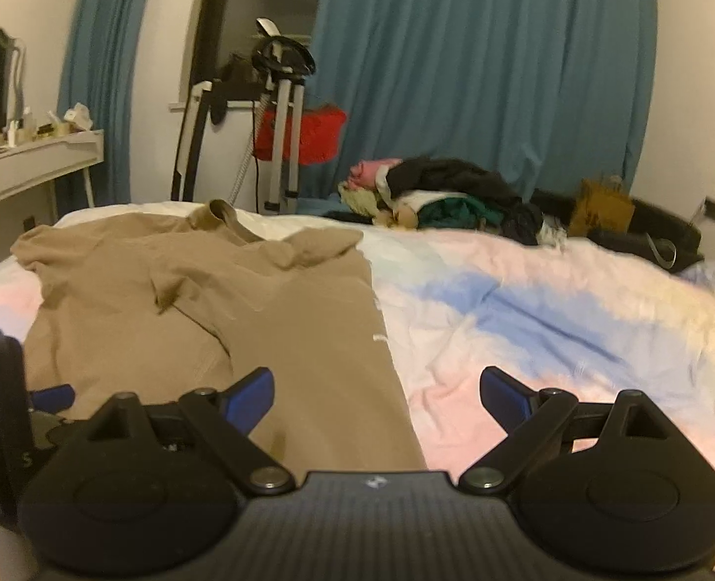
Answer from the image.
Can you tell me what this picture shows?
A robot gripper faces a bed with a tan garment spread on a pastel cover, with a pile of clothes and blue curtains behind it.
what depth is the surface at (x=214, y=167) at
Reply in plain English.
Maybe 69 inches.
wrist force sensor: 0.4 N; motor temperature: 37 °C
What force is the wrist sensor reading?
The wrist force sensor reads 0.4 N.
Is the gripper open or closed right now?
The gripper is open, with a wide gap between its fingers.
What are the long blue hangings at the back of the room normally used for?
Covering a window
